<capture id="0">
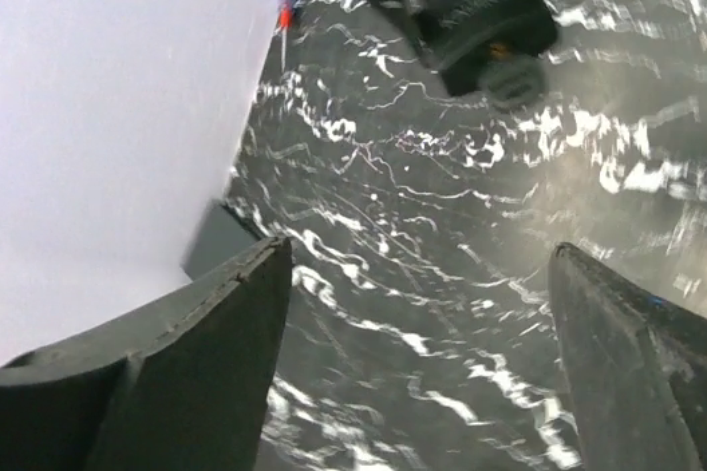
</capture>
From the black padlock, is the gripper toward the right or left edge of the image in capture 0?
left
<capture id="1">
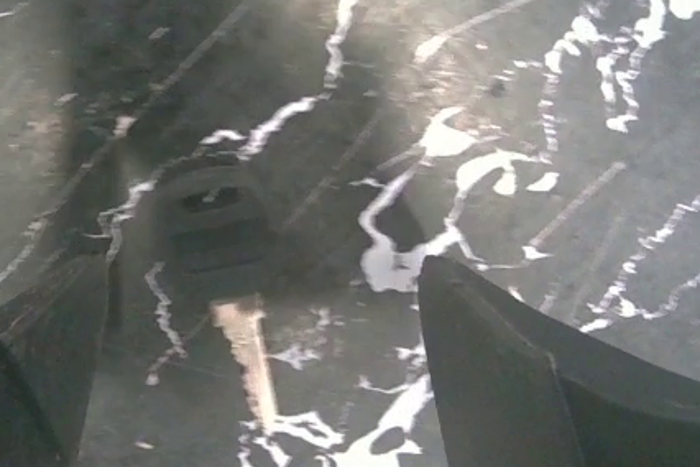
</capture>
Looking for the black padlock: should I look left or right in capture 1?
left
